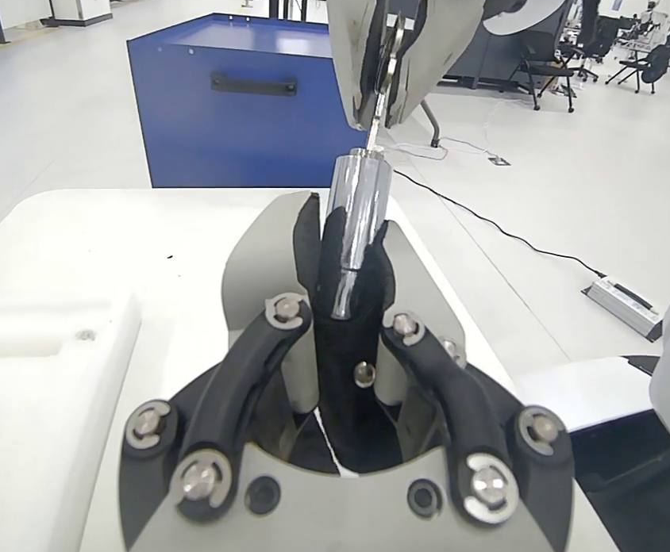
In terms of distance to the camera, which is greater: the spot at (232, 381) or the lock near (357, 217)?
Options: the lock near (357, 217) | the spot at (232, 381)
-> the lock near (357, 217)
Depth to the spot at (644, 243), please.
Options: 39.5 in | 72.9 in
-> 72.9 in
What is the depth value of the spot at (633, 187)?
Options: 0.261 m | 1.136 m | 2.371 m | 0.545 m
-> 2.371 m
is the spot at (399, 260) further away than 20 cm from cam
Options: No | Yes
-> No
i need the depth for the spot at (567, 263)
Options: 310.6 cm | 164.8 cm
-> 164.8 cm
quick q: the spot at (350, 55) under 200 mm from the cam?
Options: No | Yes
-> Yes
